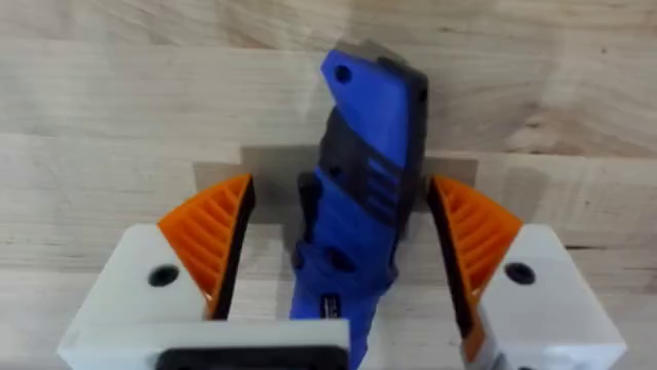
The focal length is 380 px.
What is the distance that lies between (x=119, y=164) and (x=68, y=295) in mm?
109

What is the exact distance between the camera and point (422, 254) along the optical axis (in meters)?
0.22

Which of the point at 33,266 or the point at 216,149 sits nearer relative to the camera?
the point at 216,149

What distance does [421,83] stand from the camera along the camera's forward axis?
174 millimetres

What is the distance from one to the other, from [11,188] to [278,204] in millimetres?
145

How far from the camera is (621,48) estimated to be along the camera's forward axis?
6.62 inches

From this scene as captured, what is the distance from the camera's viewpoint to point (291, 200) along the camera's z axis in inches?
8.11

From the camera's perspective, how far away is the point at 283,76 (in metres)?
0.17

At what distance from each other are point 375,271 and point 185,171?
111 millimetres

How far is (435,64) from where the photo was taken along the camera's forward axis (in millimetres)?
172

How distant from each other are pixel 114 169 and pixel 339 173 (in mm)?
124

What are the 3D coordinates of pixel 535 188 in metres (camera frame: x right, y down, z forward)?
(0.109, 0.005, 0.202)

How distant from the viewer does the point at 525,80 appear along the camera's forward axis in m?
0.17

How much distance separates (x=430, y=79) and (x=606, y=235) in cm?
14.3

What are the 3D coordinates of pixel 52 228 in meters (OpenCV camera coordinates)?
(-0.161, 0.028, 0.216)

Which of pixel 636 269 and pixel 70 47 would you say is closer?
pixel 70 47

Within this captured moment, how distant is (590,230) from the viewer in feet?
0.70

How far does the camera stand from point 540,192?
7.98 inches

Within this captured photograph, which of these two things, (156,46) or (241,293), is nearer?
(156,46)

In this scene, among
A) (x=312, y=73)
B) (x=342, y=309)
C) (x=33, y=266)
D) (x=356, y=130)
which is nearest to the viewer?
(x=356, y=130)

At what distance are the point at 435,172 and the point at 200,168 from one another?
123 mm

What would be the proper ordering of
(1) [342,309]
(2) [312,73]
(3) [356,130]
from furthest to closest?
(1) [342,309] → (2) [312,73] → (3) [356,130]

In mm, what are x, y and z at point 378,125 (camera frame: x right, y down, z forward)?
(18, -21, 148)
